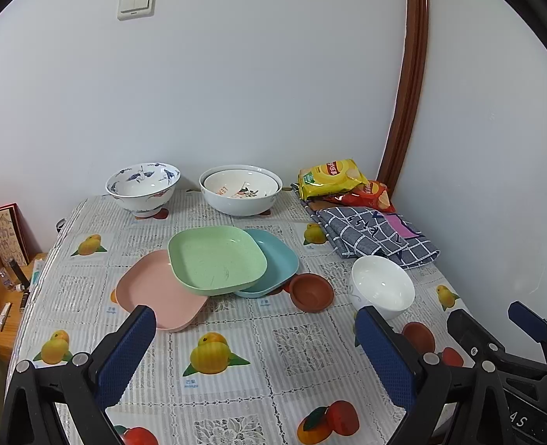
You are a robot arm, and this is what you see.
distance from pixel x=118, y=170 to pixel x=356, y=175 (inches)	23.7
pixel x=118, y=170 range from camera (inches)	19.4
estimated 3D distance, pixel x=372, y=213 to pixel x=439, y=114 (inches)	16.1
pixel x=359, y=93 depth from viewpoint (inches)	24.6
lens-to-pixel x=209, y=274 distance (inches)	13.7
